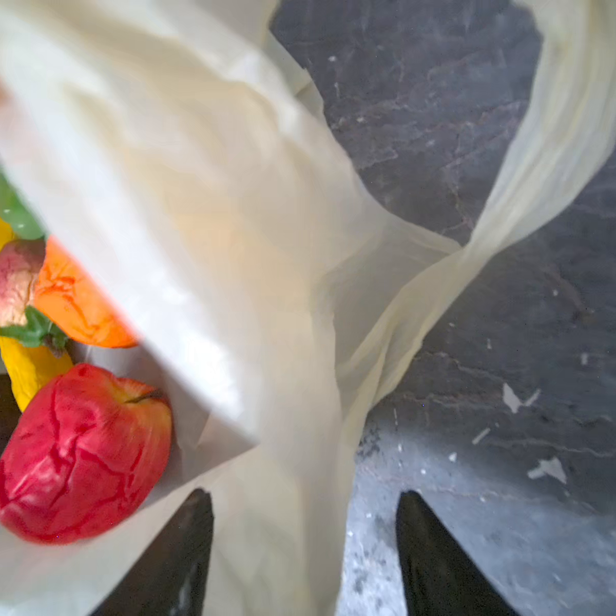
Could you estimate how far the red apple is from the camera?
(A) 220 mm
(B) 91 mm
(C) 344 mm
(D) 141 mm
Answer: (D)
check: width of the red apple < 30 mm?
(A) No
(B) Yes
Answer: (A)
